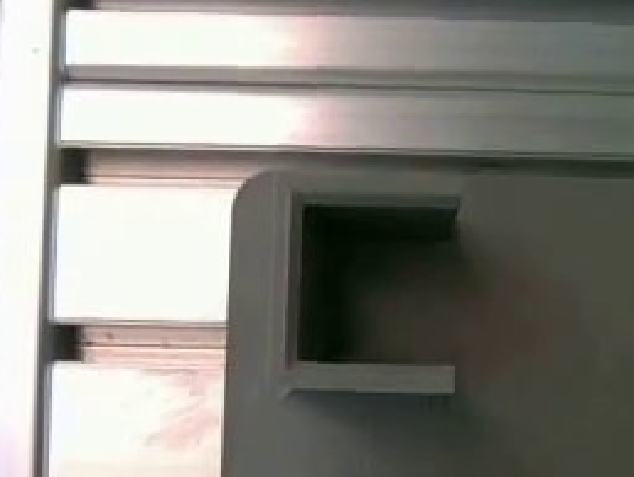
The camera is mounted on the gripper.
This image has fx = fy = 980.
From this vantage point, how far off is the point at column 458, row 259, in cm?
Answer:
Its depth is about 21.0 centimetres.
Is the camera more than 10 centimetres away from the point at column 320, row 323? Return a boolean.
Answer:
True
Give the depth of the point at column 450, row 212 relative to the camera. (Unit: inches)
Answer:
Depth: 6.9 inches.
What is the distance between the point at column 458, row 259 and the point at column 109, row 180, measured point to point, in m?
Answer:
0.082 metres or so.
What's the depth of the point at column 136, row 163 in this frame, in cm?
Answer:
The camera is 22.8 centimetres from the point at column 136, row 163.
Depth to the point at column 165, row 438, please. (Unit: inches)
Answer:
It's 8.5 inches away.
